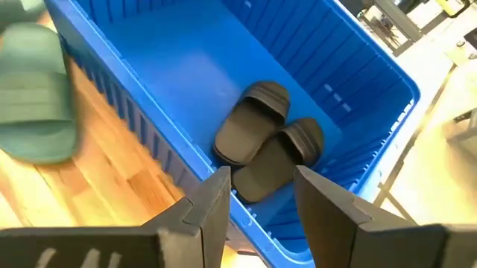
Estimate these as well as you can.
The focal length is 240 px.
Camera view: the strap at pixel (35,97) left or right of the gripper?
Left, I think.
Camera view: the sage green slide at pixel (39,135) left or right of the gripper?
Left, I think.
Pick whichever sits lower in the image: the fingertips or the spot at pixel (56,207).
In the image, the spot at pixel (56,207) appears lower than the fingertips.
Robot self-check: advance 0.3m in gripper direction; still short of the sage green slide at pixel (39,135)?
no
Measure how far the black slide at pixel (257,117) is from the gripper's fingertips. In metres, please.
I estimate 0.397m.
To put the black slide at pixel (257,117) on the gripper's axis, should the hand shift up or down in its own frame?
You'd move down.
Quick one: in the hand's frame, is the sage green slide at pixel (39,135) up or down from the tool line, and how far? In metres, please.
You'd move 0.067m down.
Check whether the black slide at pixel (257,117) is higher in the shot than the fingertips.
Yes.
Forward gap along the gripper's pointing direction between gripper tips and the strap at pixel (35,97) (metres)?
0.244m ahead.
